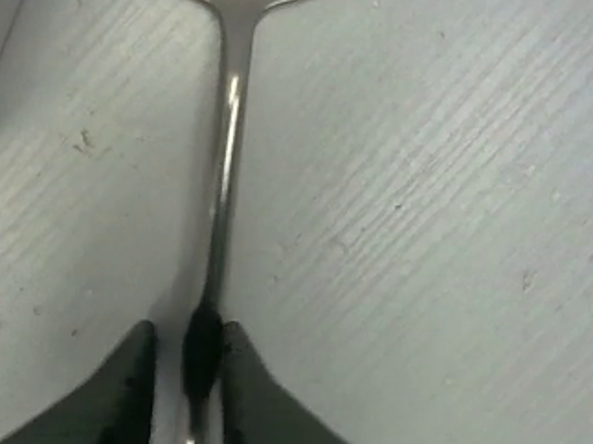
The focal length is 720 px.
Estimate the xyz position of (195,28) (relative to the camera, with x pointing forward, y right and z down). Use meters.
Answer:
(0.140, -0.020, -0.038)

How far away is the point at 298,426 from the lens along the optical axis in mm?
91

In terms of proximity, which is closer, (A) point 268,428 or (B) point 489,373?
(A) point 268,428

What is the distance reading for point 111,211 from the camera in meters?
0.144

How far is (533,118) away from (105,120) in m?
0.087

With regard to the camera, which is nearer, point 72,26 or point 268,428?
point 268,428

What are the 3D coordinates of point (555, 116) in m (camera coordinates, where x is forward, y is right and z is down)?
(0.152, 0.052, -0.021)

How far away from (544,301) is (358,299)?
0.132ft

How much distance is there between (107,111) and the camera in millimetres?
141

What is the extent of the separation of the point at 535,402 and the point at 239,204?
0.080 m

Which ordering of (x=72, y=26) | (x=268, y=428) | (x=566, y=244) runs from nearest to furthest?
(x=268, y=428) < (x=72, y=26) < (x=566, y=244)

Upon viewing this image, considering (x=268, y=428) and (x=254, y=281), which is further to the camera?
(x=254, y=281)

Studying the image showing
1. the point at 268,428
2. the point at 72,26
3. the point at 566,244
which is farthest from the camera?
the point at 566,244

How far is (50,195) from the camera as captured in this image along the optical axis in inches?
5.60

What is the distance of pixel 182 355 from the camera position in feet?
0.498

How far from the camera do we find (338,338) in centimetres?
15.5

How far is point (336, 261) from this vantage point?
0.152 m

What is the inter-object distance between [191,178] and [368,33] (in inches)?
1.78

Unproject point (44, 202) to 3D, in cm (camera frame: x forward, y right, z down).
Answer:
(14.2, -5.1, -0.4)

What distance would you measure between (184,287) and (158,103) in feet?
0.125

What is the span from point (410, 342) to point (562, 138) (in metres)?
0.053

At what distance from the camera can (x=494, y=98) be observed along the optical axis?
5.90 inches

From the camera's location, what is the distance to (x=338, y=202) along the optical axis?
15.0cm
